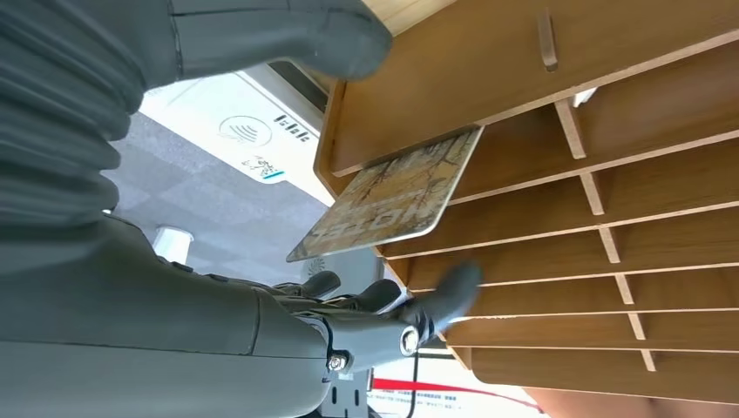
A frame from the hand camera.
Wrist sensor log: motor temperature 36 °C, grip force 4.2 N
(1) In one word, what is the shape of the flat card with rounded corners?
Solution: Rectangular
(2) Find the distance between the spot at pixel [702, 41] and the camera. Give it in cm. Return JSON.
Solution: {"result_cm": 9}
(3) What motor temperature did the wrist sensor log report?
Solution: The motor temperature was 36 °C.
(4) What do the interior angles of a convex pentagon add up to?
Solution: 540 degrees
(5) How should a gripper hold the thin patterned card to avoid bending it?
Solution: Gently, by its opposite edges
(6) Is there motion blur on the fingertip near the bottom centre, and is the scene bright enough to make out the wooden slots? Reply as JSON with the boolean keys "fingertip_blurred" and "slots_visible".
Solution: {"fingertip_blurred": true, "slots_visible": true}
